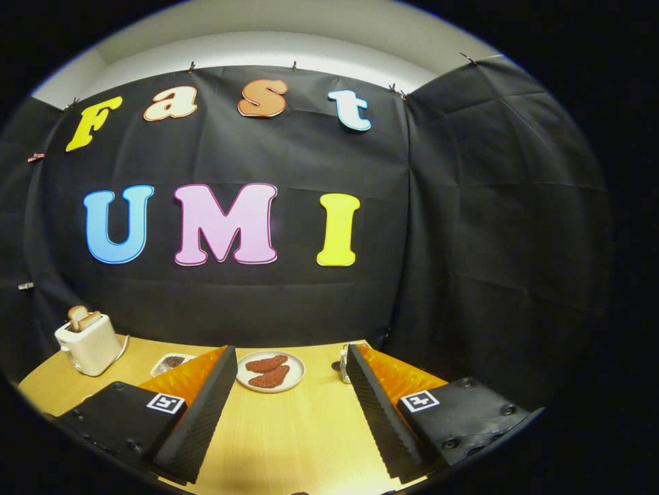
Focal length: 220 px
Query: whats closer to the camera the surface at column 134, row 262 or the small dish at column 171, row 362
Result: the small dish at column 171, row 362
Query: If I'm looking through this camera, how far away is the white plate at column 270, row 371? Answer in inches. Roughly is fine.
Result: 21 inches
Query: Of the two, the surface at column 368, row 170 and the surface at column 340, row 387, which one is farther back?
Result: the surface at column 368, row 170
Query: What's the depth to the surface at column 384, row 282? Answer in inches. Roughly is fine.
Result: 36 inches
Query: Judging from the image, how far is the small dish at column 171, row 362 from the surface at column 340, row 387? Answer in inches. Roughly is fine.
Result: 20 inches
